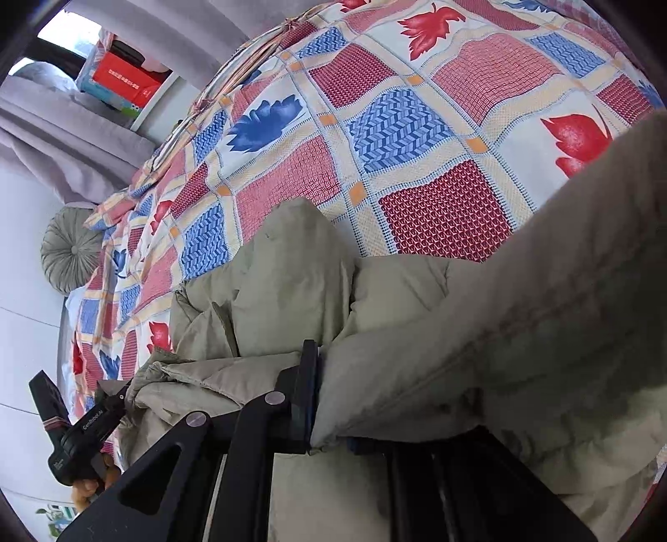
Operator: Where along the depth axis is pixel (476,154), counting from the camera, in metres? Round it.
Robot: 0.16
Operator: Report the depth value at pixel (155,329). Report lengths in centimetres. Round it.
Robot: 36
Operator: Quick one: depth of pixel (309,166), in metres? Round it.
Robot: 0.26
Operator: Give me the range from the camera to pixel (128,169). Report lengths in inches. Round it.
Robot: 28
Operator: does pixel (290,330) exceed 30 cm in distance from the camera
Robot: no
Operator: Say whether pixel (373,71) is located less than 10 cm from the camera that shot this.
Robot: no
